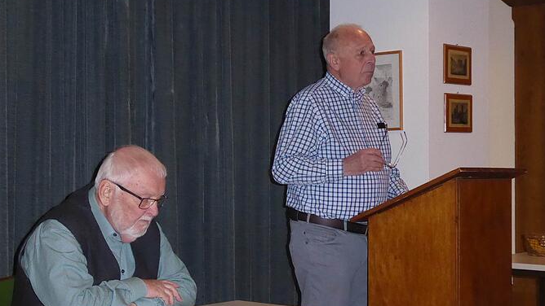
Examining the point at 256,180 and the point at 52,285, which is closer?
the point at 52,285

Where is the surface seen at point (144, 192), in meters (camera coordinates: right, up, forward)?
(-0.41, -0.13, 2.64)

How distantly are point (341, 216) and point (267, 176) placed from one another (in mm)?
1355

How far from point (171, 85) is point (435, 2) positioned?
1.70 meters

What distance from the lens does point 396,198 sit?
3.05m

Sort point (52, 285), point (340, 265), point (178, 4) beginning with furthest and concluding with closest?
point (178, 4) > point (340, 265) > point (52, 285)

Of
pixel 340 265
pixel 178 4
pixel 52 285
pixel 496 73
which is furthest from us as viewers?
pixel 496 73

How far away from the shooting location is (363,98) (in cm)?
383

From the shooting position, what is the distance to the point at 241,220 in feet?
15.5

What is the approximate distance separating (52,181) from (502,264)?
201cm

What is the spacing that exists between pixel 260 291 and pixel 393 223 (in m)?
1.90

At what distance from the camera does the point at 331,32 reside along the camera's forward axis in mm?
3823

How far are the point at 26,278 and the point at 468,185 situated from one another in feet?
5.06

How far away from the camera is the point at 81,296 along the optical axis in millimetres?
2413

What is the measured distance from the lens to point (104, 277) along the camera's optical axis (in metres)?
2.63

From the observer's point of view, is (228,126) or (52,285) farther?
(228,126)

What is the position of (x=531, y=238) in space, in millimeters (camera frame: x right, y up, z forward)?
(1476, -490, 4721)

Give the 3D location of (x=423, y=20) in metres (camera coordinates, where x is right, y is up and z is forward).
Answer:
(0.89, 0.78, 4.87)

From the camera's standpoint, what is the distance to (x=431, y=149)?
4849 millimetres

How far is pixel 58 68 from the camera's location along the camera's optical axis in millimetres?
3789

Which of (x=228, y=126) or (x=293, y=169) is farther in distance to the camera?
(x=228, y=126)

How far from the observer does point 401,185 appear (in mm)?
3843

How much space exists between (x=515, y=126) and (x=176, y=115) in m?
3.60
